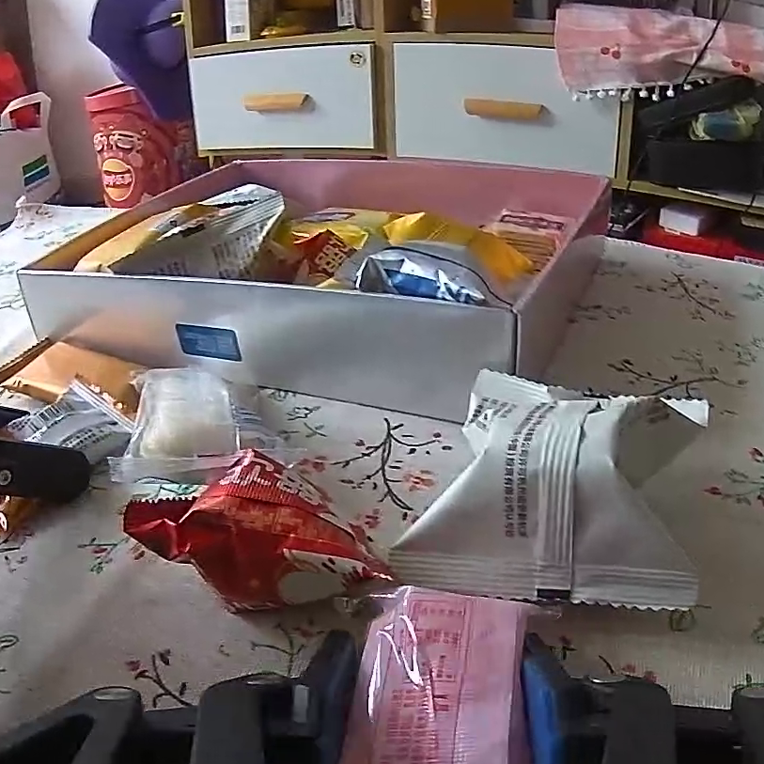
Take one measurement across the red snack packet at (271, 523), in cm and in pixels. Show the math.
Real size ≈ 3.8 cm
Edges: (219, 596), (305, 477)
Size in the image = √((305 − 219)² + (596 − 477)²) = 147 px
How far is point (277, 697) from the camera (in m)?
0.093
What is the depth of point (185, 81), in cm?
115.0
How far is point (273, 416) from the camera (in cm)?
25.4
